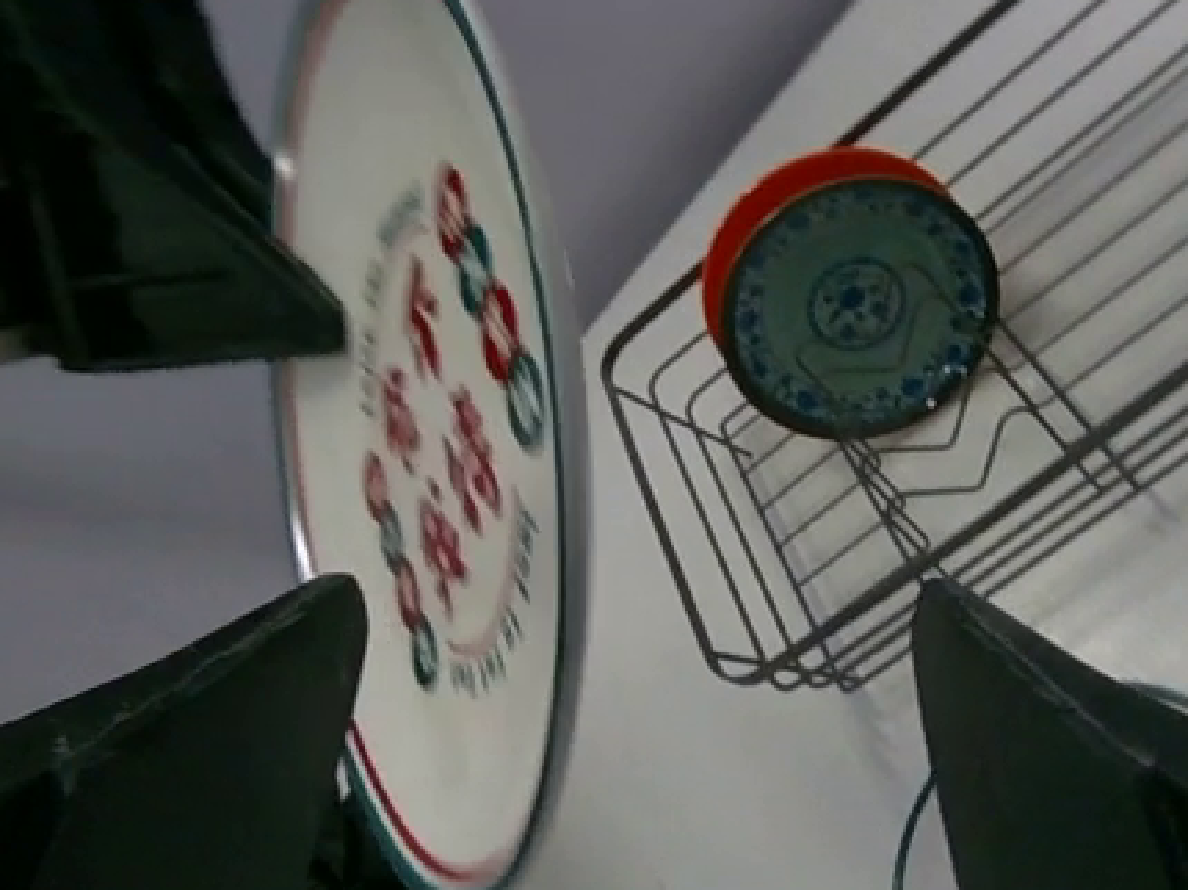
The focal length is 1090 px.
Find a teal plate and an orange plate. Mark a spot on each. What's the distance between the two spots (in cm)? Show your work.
Teal plate: at (863, 299), depth ≈ 57.5 cm
Orange plate: at (832, 164), depth ≈ 54.7 cm
Offset across the image ≈ 6.7 cm
Depth offset = 57.5 − 54.7 = 2.8 cm
Straight-line distance = √(offset across the image² + depth offset²) = √(6.7² + 2.8²) = 7.3 cm
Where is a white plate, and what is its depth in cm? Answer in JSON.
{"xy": [410, 197], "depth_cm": 21.4}
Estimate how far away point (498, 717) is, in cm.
19.1
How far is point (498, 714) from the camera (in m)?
0.19
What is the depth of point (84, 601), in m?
0.82
